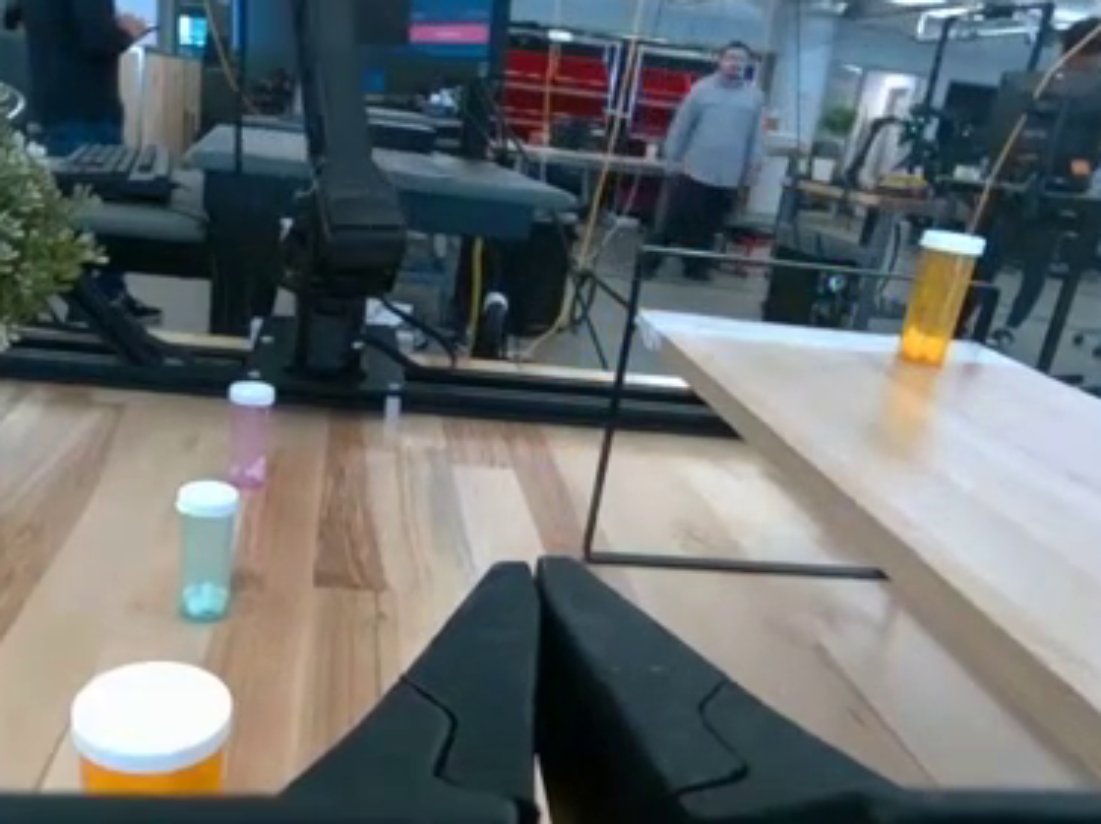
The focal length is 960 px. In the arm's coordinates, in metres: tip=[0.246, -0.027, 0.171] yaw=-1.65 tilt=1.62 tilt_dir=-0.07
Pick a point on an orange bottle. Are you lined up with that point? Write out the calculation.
Orange bottle: pixel (943, 293)
Spot straight below the gripper: below the image
Offset right in the image ≈ 0.229 m
Offset up in the image ≈ 0.356 m
Image right, in the arm's axes = (cos(yaw), sin(yaw)) = (cos(-1.65), sin(-1.65)) = (-0.079, -0.997)
Image up, in the arm's axes = (-sin(yaw), cos(yaw)) = (0.997, -0.079)
Move = offset right * image right + offset up * image up = 0.229 * (-0.079, -0.997) + 0.356 * (0.997, -0.079) = (0.337, -0.256) m
Goal = tip + move = (0.246, -0.027) + (0.337, -0.256) = (0.583, -0.283) m
Length of the move = sqrt(0.337^2 + (-0.256)^2) = 0.423 m
Lined up (within 0.02 m)? 0.423 >= 0.02, so no
